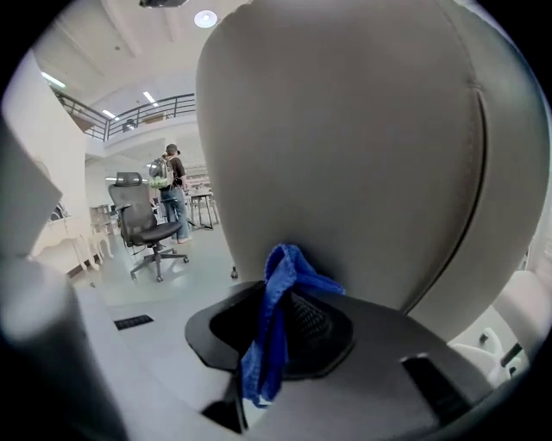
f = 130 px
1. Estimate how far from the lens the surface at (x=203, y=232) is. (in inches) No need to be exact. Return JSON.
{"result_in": 95}
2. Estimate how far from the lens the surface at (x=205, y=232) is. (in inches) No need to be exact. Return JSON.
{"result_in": 95}
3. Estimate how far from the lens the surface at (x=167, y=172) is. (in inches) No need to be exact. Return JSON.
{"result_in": 62}
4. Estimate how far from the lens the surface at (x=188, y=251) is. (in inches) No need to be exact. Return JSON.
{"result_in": 63}
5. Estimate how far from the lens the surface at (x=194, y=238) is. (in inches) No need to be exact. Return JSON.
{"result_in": 83}
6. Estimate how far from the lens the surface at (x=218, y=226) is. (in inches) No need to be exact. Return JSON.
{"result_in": 112}
